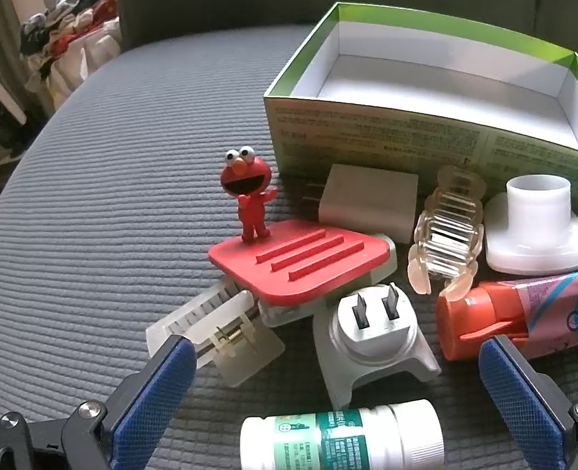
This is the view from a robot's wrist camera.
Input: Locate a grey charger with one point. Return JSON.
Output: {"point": [368, 199]}
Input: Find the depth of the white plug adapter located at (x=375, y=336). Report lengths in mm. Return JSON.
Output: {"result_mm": 121}
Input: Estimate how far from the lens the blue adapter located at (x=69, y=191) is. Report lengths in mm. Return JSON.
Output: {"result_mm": null}
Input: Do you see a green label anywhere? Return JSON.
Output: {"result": true}
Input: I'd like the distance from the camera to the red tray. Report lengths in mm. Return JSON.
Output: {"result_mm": 148}
